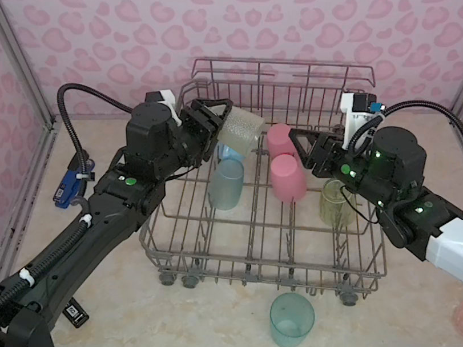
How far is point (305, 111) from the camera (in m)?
1.13
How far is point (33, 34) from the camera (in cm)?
106.3
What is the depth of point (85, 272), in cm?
50.9
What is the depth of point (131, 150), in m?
0.60
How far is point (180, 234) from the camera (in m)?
0.97
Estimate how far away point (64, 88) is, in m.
0.68
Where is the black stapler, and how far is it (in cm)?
(75, 312), 84.3 cm
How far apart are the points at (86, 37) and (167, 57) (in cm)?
20.5
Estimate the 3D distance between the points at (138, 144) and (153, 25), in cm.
54.8
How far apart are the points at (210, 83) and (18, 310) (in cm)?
75.8
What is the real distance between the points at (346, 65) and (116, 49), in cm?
60.6
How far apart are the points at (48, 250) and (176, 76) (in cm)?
74.7
